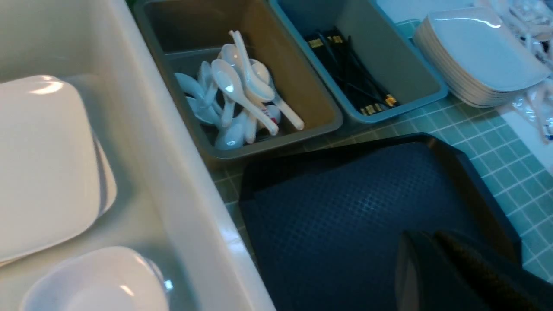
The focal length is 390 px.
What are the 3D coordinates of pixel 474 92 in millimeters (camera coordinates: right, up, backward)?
(386, 133, -772)

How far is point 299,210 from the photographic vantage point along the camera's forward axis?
564 millimetres

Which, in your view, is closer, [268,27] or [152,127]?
[152,127]

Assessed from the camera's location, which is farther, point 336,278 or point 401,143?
point 401,143

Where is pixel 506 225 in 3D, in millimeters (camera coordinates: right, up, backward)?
(368, -106, -634)

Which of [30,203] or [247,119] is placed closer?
[30,203]

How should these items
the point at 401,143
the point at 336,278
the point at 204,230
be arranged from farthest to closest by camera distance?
the point at 401,143
the point at 336,278
the point at 204,230

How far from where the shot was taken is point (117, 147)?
0.538m

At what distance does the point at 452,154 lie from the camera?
68.7 cm

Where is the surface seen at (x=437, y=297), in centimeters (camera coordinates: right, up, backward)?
(3.4, -2.9, -8.4)

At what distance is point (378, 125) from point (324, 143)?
13.1 centimetres

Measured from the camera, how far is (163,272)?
0.468 m

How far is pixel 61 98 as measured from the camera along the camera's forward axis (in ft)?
1.703

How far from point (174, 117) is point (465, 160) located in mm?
514

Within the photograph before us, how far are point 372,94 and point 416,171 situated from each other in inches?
6.75

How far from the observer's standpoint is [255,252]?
1.639 feet

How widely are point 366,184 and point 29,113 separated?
0.487 m

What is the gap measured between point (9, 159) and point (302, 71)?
0.413 meters

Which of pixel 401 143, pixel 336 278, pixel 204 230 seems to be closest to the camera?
pixel 204 230

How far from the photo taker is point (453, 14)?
867 mm

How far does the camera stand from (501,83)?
77.9 cm

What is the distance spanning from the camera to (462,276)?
3.61 inches

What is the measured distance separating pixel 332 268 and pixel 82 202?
32.8cm
